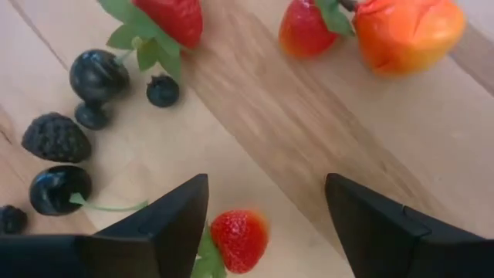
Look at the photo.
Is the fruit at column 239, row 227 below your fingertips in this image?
yes

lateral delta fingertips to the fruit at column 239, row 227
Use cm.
1.4 centimeters to the left

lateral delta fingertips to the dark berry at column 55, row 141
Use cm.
10.3 centimeters to the left

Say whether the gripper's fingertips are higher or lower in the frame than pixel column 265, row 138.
lower

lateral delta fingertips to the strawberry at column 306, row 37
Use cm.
1.3 centimeters to the right

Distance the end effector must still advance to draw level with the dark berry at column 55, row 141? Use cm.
1.5 centimeters

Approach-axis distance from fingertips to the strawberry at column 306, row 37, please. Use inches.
0.5 inches

